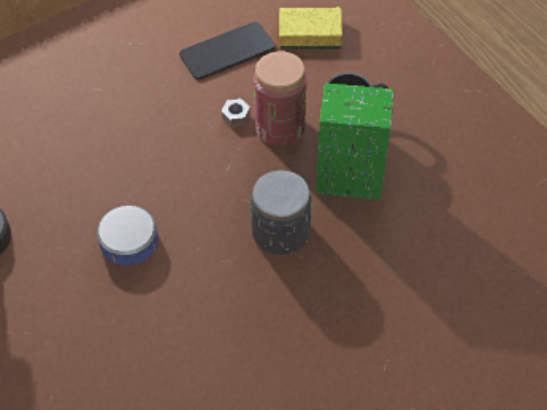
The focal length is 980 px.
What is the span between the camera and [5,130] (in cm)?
153.2

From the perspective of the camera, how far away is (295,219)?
1332 mm

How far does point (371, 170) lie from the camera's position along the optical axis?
1.39 metres

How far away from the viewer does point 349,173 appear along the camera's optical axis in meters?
1.41

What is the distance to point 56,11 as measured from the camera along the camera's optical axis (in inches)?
76.09

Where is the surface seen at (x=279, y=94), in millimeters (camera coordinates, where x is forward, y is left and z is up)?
(1413, -9, 159)

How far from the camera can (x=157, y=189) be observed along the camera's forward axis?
4.802 ft

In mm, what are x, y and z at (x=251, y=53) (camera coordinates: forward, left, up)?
(1613, 37, 250)

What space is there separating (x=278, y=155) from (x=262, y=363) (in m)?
0.35

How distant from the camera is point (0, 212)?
4.584ft

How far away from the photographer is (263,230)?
4.430ft
